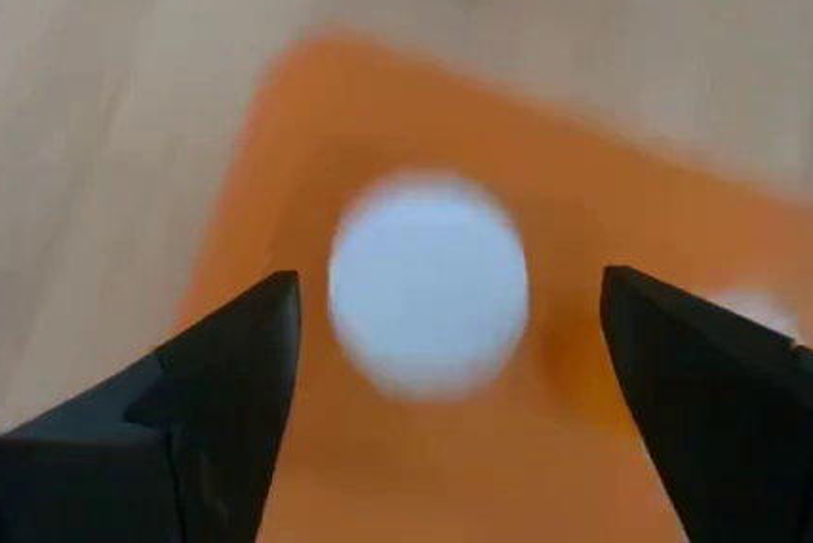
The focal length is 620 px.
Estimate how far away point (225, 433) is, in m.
0.07
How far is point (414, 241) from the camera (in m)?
0.13
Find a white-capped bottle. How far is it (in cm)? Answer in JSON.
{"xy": [427, 281], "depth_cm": 12.5}
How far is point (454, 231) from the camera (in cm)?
12.8
